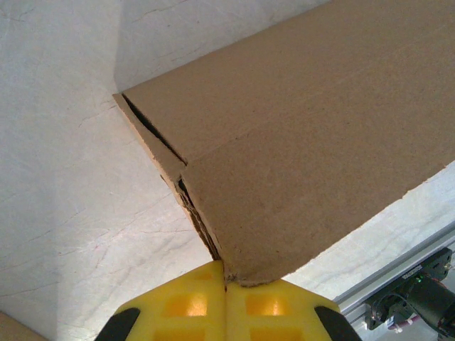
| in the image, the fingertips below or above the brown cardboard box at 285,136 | Below. |
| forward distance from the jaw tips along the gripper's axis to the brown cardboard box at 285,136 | 3 cm. |
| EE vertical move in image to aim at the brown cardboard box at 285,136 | Up. |
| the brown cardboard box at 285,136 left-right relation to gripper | Right. |
